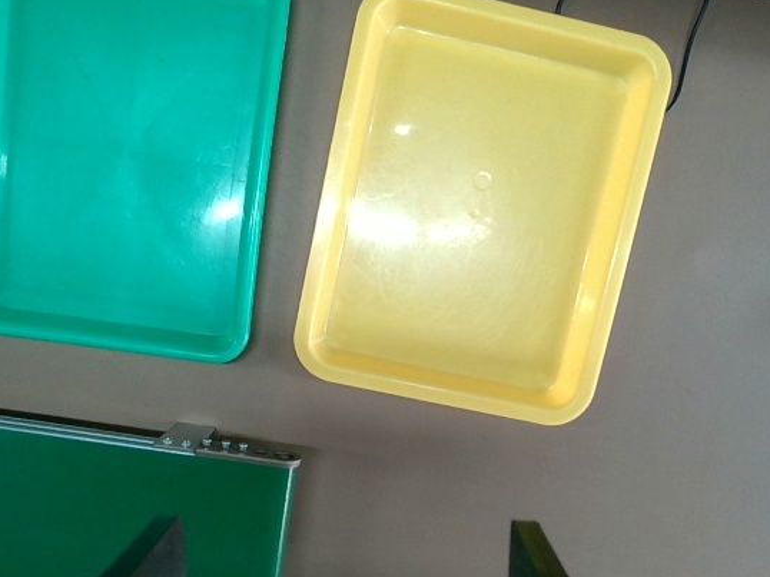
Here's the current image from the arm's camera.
To aim at the yellow tray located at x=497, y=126, where should the TCP go, across and up or down? Roughly is fine. Spell it out.
eleven centimetres right, twenty centimetres up

Tell me how much farther the gripper must advance to line up with the yellow tray. Roughly is fine. Spell it out.
thirty-four centimetres

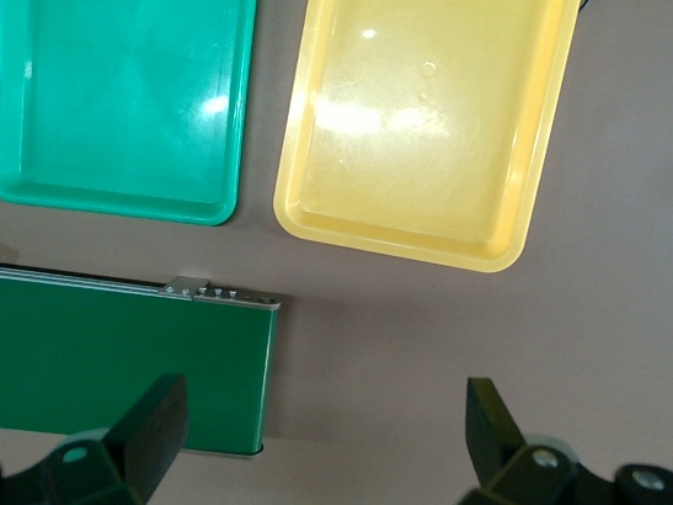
To aim at the yellow tray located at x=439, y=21, where should the TCP go, across and up or down? Roughly is fine. Spell it out.
ten centimetres right, twenty-two centimetres up

Tell me how much farther the gripper must advance to line up with the yellow tray. Roughly is fine. Spell it out.
thirty-six centimetres

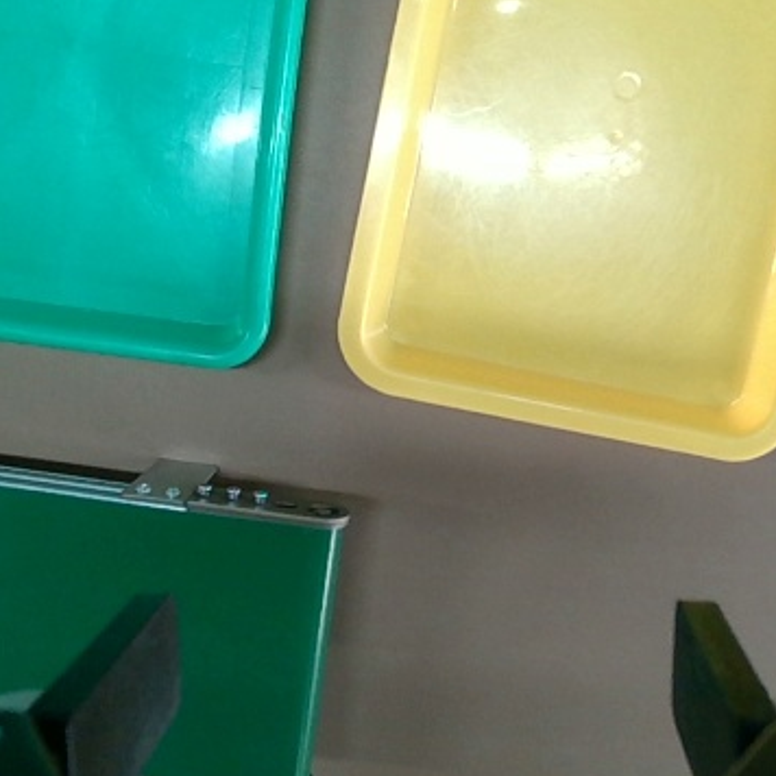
To aim at the yellow tray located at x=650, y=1, where should the TCP go, across and up or down? Roughly is fine. Spell it out.
eleven centimetres right, twenty centimetres up

Tell me how much farther the gripper must advance to line up with the yellow tray. Roughly is fine. Spell it out.
thirty-four centimetres

